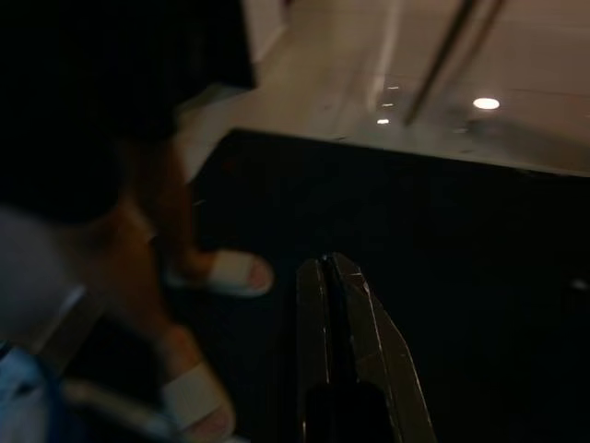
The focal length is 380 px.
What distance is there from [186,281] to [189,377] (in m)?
0.229

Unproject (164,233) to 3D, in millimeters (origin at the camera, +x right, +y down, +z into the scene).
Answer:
(-273, 28, 783)

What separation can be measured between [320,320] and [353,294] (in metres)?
0.010

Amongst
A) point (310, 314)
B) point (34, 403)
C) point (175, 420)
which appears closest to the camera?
point (310, 314)

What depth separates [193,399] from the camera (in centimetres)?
73.0

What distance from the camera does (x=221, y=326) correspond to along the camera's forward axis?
0.872 meters

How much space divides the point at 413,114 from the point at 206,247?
2.515ft

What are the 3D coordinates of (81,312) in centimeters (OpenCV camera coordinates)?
(-48.4, 20.7, 85.9)

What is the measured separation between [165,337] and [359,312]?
2.441 ft

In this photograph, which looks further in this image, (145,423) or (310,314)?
(145,423)

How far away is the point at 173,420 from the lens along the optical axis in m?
0.730

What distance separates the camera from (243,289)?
890mm

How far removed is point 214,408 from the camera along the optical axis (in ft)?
2.409

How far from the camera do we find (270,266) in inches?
37.54

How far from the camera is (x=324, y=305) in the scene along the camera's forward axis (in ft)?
0.270

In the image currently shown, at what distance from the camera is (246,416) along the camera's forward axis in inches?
29.85

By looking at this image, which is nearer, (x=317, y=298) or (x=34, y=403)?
(x=317, y=298)

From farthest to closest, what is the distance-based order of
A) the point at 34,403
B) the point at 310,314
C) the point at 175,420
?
the point at 175,420 → the point at 34,403 → the point at 310,314

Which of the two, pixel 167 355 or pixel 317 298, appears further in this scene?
pixel 167 355

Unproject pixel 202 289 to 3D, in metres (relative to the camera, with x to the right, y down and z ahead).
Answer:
(-0.231, 0.167, 0.921)

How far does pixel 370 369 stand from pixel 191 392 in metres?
0.762

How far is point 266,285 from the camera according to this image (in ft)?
3.006
